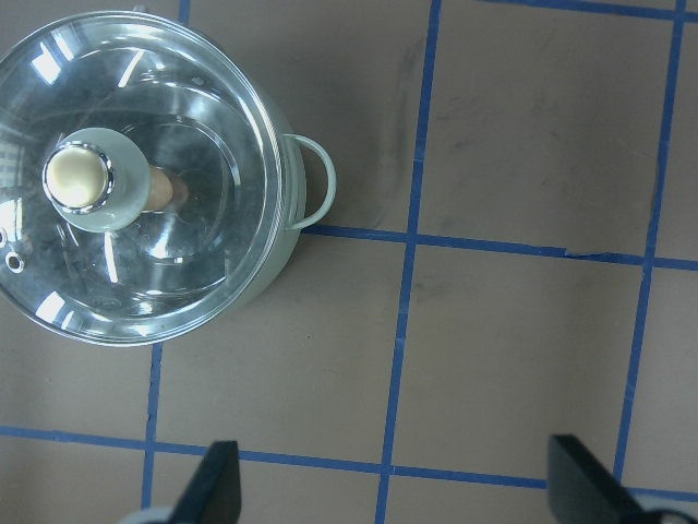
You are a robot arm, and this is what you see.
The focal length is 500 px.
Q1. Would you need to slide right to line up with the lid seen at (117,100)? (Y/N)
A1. N.

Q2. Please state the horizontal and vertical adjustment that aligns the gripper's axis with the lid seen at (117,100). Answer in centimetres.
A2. left by 21.3; up by 17.0

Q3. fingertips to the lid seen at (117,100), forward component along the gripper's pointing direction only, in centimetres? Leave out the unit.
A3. 28.6

